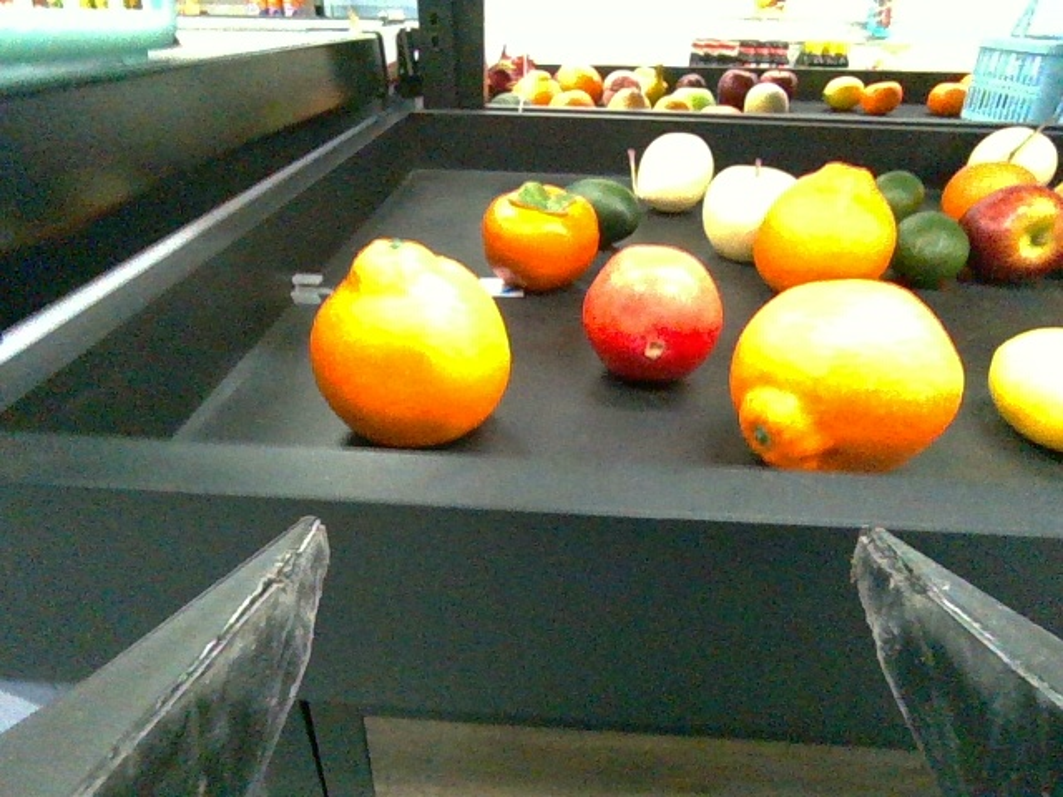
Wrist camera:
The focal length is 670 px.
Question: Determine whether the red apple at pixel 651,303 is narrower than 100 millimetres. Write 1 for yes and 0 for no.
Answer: 1

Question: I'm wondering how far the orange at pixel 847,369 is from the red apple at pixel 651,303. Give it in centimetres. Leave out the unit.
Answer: 11.2

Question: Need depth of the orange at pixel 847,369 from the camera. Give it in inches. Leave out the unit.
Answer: 9.9

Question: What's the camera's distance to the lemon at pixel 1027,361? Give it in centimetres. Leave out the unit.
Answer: 30.7

